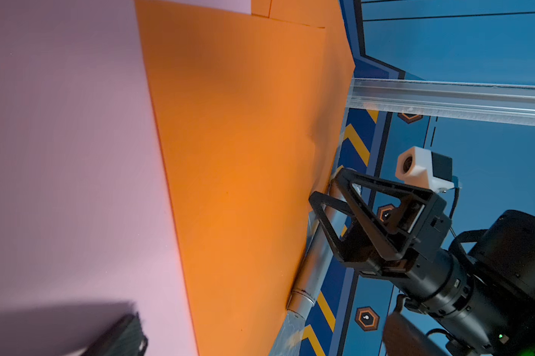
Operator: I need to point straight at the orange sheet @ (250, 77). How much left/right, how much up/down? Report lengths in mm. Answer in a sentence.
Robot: To line the gripper up with the orange sheet @ (250, 77), it should move 7 mm left and 74 mm up.
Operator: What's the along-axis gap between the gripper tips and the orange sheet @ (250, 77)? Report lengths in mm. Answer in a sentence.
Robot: Along the tool axis, the orange sheet @ (250, 77) sits beyond the tool tip by 79 mm.
